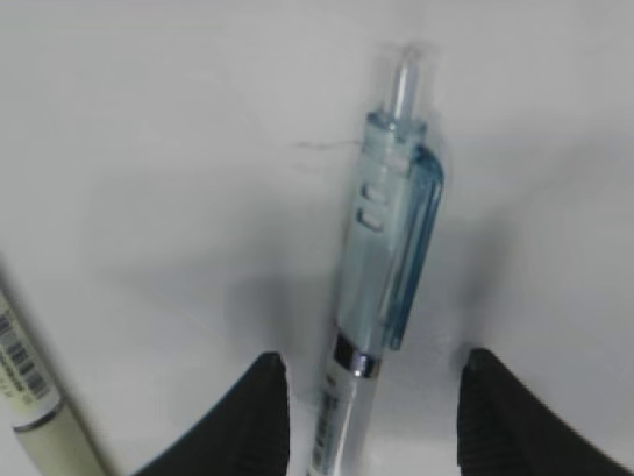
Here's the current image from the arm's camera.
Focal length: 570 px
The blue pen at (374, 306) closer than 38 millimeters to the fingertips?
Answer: yes
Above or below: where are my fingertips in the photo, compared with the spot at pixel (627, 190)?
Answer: below
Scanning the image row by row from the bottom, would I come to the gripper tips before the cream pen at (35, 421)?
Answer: no
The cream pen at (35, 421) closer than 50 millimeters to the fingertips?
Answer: no
